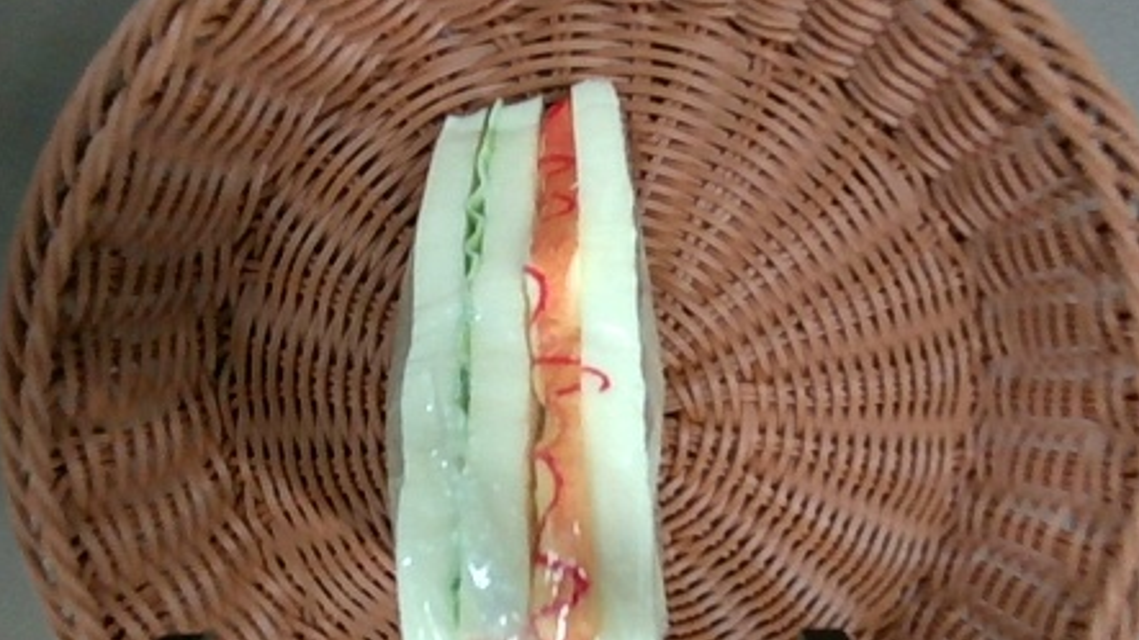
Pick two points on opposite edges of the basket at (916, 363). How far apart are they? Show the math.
Physical span ≈ 29.2 cm
Edge pixels: (53, 621), (1126, 112)
Span in pixels = √((1126 − 53)² + (621 − 112)²) = 1188 px
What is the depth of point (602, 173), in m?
0.232
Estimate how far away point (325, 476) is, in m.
0.288
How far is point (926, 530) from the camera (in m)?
0.289
